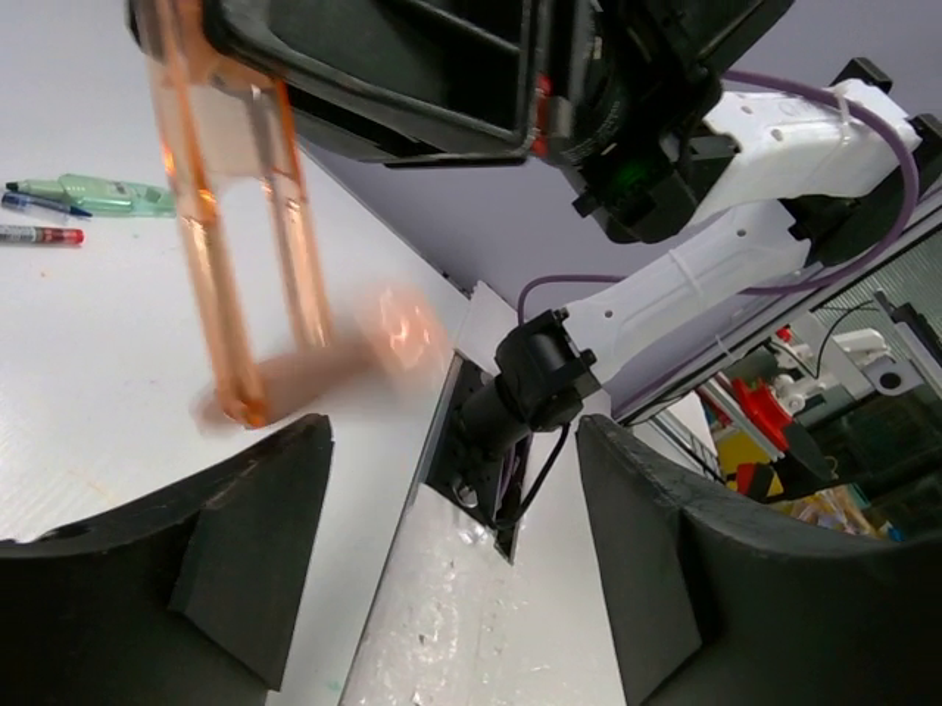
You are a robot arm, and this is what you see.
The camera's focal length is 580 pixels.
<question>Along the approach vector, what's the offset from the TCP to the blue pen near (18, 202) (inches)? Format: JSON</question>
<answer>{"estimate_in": 9.0}</answer>
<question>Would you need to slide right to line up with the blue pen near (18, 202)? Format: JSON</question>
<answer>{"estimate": false}</answer>
